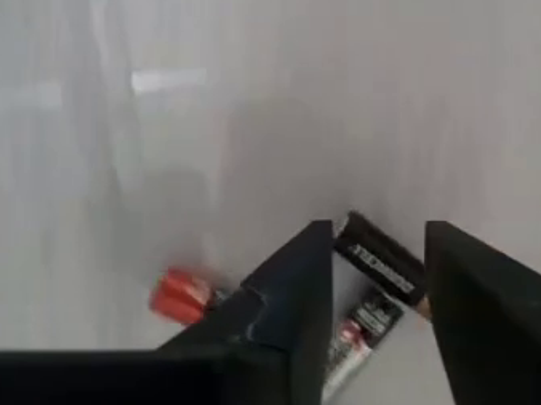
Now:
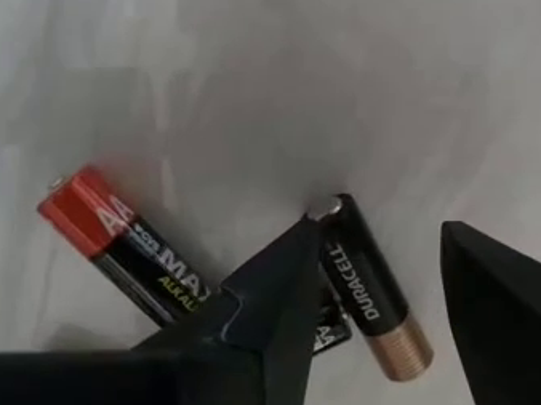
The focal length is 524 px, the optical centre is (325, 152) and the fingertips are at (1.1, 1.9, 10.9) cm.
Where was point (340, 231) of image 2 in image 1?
[355, 237]
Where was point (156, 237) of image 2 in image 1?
[224, 292]
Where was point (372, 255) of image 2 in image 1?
[389, 246]
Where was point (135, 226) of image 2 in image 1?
[213, 291]
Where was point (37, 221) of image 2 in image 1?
[146, 312]
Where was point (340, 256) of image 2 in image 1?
[362, 252]
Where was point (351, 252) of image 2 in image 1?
[371, 247]
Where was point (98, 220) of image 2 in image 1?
[191, 297]
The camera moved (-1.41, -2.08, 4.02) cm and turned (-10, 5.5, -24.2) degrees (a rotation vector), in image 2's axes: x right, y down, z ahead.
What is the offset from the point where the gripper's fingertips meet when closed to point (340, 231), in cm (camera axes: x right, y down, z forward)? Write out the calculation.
In image 1: (355, 237)
Lens distortion: small
Without the rotation = (355, 237) rotated by (10, -5.5, 24.2) degrees = (288, 142)
Shift in y = 142 - 231 = -89 px
Pixels from centre = 142 - 152 = -10 px
Depth = (focal length * move down - pixels from centre * move ahead) / shift = (524 * (-2.08) - (-10) * 4.02) / (-89) = (-1089.92 - (-40.2)) / (-89) = -1049.72 / (-89) = 11.8 cm
Right of the camera = (x - centre x) * depth / focal length = (340 - 325) * 11.8 / 524 = 0.3 cm
Down from the camera = (y - centre y) * depth / focal length = (231 - 152) * 11.8 / 524 = 1.8 cm
Offset = (right, down, depth) - fingertips = (0.3, 1.8, 11.8) - (1.1, 1.9, 10.9) = (-0.8, -0.1, 0.9) cm
Between the fingers? maybe
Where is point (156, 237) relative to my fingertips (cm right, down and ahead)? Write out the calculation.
In image 1: (224, 292)
Lens distortion: small
Without the rotation = (224, 292) rotated by (10, -5.5, 24.2) degrees = (145, 139)
Shift in y = 139 - 237 = -98 px
Pixels from centre = 139 - 152 = -13 px
Depth = (focal length * move down - pixels from centre * move ahead) / shift = (524 * (-2.08) - (-13) * 4.02) / (-98) = (-1089.92 - (-52.26)) / (-98) = -1037.66 / (-98) = 10.6 cm
Right of the camera = (x - centre x) * depth / focal length = (156 - 325) * 10.6 / 524 = -3.4 cm
Down from the camera = (y - centre y) * depth / focal length = (237 - 152) * 10.6 / 524 = 1.7 cm
Offset = (right, down, depth) - fingertips = (-3.4, 1.7, 10.6) - (1.1, 1.9, 10.9) = (-4.5, -0.2, -0.3) cm
Between the fingers? maybe
